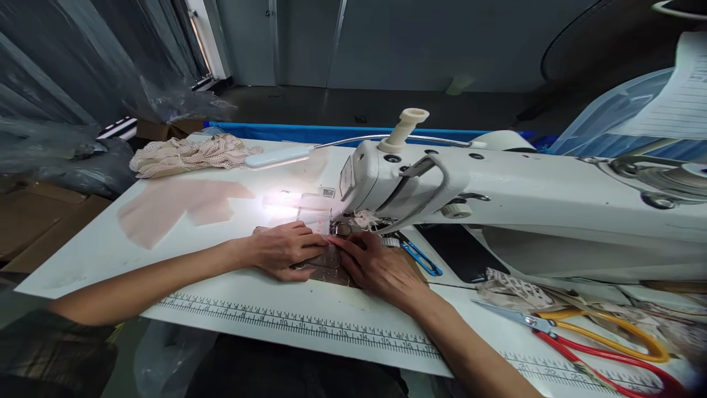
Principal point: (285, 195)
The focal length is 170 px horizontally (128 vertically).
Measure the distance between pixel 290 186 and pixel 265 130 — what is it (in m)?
0.364

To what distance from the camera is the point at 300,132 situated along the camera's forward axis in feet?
1.925

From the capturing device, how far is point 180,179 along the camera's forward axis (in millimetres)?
409

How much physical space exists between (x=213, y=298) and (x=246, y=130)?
0.625 m

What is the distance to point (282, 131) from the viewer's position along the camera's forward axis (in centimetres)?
60.0

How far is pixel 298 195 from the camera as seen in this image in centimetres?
37.6

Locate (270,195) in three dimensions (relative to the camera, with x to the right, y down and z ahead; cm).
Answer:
(-3.3, 0.1, 37.4)

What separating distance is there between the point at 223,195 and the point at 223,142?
0.527 feet

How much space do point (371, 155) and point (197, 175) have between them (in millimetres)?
396

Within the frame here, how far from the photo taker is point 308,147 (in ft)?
0.706

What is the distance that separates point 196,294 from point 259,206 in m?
0.206

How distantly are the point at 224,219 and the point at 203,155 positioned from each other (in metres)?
0.196

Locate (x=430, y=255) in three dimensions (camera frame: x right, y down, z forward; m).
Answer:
(0.241, 0.133, 0.286)

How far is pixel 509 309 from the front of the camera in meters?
0.237

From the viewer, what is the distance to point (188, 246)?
300 mm

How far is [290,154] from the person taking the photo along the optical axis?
212mm

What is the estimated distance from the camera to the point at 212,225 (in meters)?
0.324

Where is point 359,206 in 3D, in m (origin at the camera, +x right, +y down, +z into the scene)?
(0.069, 0.014, 0.161)
